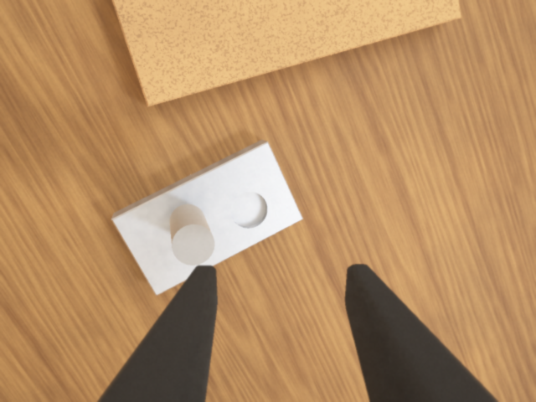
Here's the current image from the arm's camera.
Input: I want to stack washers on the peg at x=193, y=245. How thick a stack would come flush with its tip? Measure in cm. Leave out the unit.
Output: 2.9
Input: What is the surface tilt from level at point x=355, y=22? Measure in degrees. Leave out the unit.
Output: 0
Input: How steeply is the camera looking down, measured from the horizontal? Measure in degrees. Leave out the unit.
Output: 73
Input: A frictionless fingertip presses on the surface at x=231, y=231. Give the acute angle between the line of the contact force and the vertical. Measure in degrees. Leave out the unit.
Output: 0
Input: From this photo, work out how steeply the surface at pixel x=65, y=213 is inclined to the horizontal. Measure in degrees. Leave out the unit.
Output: 0
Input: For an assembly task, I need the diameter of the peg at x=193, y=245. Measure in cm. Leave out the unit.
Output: 1.2
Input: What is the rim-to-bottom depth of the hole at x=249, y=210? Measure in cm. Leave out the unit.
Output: 0.3
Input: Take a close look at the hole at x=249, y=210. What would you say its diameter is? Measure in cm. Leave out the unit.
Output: 1.4
